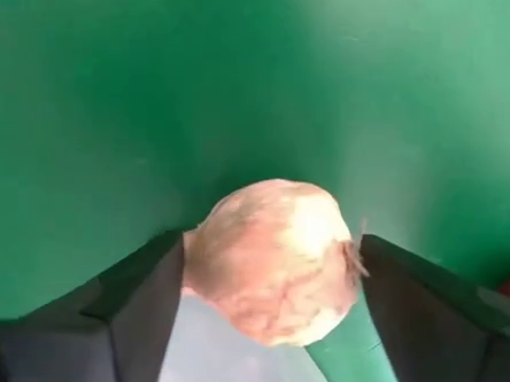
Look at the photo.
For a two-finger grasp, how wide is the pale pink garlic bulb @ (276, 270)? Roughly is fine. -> roughly 0.05 m
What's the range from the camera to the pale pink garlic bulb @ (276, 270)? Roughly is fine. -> roughly 0.10 m
